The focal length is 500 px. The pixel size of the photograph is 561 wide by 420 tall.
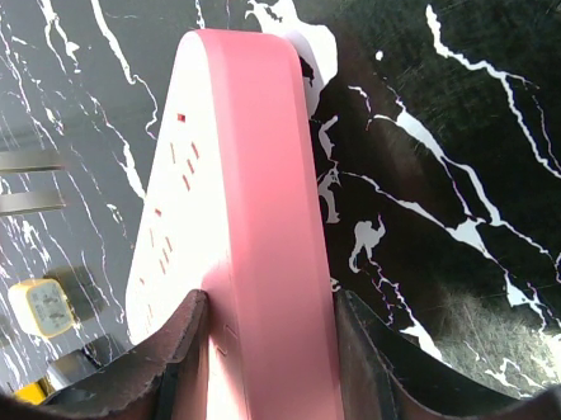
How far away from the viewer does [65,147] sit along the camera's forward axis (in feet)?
0.96

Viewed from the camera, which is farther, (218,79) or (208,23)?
(208,23)

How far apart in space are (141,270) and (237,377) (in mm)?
101

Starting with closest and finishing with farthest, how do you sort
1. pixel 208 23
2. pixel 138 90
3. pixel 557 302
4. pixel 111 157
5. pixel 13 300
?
1. pixel 557 302
2. pixel 208 23
3. pixel 138 90
4. pixel 111 157
5. pixel 13 300

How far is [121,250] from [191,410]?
0.20 metres

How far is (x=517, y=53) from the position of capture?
11.4cm

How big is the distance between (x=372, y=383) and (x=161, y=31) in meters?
0.16

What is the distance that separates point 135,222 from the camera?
0.26 metres

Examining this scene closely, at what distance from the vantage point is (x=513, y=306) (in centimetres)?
13.2

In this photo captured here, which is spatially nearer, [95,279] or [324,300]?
[324,300]

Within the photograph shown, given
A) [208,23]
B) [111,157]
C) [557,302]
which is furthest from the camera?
[111,157]

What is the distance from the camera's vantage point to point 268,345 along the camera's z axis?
12.6 cm

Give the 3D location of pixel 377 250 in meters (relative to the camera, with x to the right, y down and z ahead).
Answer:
(0.031, 0.013, 0.158)

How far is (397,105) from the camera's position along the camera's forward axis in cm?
13.8

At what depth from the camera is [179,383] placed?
0.286 ft

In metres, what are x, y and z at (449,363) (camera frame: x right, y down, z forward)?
(0.053, 0.048, 0.152)

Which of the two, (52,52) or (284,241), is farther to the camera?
(52,52)

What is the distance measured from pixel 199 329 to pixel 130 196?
0.517 ft

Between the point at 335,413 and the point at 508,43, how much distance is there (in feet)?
0.33

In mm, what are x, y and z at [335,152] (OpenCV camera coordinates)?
(17, -18, 158)

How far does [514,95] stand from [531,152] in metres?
0.01

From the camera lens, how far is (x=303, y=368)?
12.8 centimetres

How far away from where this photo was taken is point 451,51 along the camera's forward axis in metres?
0.12
